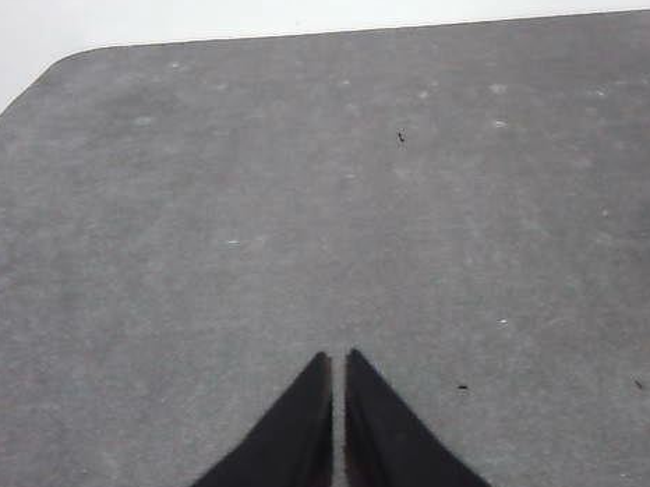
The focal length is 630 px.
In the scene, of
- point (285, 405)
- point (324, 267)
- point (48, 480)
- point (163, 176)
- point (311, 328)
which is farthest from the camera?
point (163, 176)

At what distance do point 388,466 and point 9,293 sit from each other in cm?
32.0

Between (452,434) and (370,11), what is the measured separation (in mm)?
539

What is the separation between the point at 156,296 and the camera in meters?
0.337

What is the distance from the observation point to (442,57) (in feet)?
1.981

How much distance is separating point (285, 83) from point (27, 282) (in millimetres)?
309

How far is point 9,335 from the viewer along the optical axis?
32.0 centimetres

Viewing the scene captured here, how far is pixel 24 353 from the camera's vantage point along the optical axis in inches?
12.16

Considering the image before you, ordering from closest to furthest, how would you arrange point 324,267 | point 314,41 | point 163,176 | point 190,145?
1. point 324,267
2. point 163,176
3. point 190,145
4. point 314,41

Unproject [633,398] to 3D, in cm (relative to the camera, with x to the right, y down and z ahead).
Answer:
(12.6, 6.3, 26.0)

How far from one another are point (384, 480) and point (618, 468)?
0.193m

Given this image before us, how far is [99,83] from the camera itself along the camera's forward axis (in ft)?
2.025

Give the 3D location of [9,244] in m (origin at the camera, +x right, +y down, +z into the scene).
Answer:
(-0.189, 0.001, 0.387)

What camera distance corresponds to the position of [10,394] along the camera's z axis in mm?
288

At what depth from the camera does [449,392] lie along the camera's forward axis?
0.269 metres

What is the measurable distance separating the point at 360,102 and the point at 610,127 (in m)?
0.196

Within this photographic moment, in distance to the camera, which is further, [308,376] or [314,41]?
[314,41]

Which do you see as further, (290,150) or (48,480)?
(290,150)

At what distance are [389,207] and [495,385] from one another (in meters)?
0.151

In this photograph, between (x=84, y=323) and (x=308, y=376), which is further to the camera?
(x=84, y=323)

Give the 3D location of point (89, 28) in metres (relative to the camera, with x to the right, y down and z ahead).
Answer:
(-0.255, -0.234, 0.689)

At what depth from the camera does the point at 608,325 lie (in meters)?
0.295

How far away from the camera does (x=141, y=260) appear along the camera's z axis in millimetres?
365
